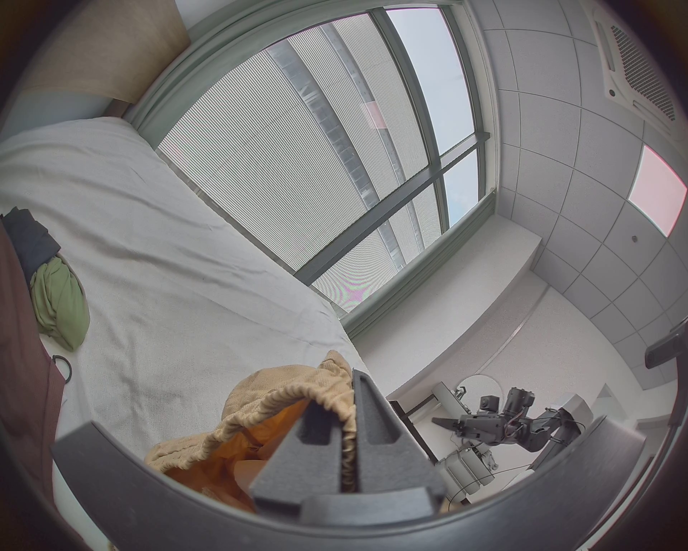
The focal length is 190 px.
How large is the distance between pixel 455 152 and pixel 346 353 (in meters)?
2.089

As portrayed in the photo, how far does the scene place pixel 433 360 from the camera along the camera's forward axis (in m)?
1.752

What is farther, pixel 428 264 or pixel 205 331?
pixel 428 264

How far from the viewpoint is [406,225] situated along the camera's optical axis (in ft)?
5.699

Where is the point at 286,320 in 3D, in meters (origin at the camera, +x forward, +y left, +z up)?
(0.776, 0.247, -0.192)

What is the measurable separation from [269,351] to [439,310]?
1.989 metres

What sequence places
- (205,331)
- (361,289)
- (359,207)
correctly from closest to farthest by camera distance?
(205,331) < (359,207) < (361,289)

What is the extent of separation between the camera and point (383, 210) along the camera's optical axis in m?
1.505

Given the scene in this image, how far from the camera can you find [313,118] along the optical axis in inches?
36.57

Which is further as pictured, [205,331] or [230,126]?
[230,126]

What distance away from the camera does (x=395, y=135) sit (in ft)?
4.031

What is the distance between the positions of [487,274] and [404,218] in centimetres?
130.2

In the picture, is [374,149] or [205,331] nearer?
[205,331]

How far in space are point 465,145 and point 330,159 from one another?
151.9cm

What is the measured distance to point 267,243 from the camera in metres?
1.297

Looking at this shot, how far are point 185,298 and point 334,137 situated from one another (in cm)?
124.2

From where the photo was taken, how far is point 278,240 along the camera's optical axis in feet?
4.365

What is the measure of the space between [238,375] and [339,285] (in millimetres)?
1428

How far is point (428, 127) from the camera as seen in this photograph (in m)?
1.234

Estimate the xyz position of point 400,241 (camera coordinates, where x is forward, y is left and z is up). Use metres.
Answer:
(1.822, -0.570, 0.346)

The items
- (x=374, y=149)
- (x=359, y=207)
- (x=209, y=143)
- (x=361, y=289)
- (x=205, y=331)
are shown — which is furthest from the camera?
(x=361, y=289)

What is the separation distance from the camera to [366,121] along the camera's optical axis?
3.523ft

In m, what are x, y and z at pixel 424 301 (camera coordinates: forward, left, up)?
(2.125, -0.968, -0.308)
